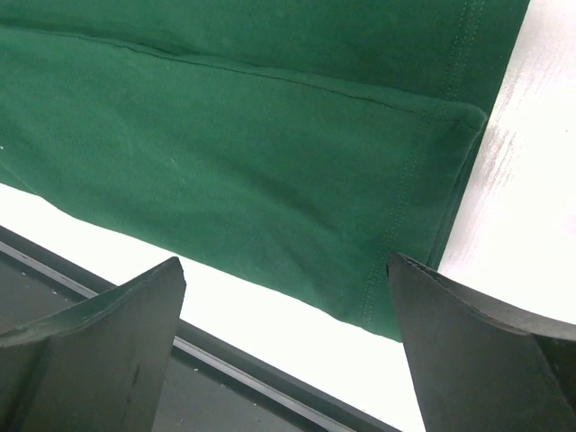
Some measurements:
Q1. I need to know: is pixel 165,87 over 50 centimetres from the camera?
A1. Nope

